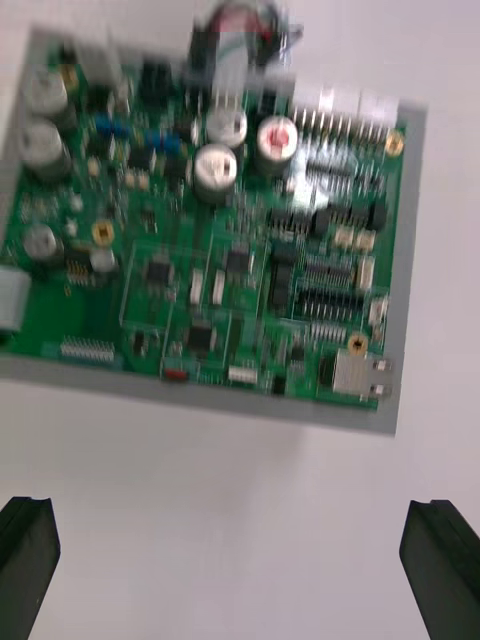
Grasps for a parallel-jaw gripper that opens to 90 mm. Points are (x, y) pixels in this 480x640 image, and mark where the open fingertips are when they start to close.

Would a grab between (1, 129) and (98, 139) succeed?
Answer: Yes

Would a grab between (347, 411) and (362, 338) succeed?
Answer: Yes

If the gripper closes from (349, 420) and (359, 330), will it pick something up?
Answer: Yes

